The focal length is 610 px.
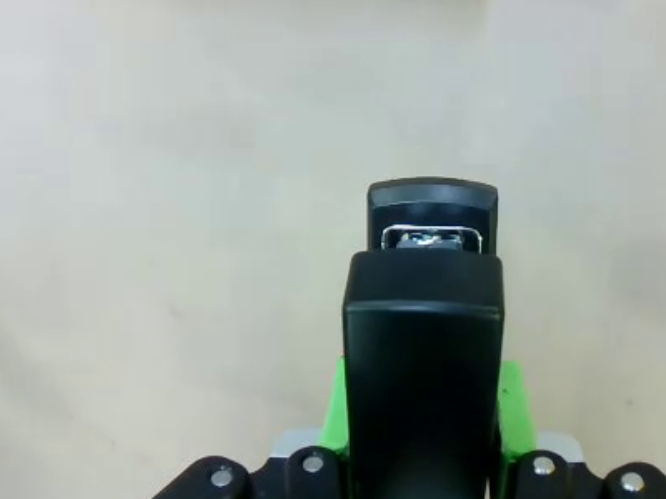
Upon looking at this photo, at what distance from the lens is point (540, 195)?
0.23 meters

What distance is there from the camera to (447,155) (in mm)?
241

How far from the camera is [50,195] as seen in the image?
1.056 feet

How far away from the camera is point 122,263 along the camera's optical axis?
30.1 centimetres

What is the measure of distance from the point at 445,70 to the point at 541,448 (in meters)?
0.17

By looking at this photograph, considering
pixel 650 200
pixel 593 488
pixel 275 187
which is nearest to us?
pixel 593 488

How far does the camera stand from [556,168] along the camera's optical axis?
0.23 m

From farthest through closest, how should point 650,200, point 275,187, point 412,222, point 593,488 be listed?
point 275,187, point 650,200, point 412,222, point 593,488

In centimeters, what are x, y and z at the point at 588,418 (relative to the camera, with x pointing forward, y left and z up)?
(22.4, -10.2, -6.9)

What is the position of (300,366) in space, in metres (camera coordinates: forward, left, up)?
(0.266, 0.015, -0.052)

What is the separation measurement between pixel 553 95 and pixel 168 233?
0.19 meters

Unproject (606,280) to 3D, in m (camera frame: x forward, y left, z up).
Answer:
(0.220, -0.106, -0.013)

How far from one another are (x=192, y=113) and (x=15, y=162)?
138 mm

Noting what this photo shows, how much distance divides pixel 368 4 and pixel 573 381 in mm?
181

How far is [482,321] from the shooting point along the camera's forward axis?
0.10m

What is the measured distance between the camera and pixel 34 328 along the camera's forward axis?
33.2 cm

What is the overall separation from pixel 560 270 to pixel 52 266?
267mm

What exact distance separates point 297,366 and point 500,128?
5.30 inches

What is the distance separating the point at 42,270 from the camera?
12.88 inches

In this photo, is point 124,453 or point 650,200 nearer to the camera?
point 650,200

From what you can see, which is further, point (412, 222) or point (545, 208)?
point (545, 208)

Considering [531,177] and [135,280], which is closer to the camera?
[531,177]

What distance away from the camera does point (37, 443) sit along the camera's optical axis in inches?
13.32
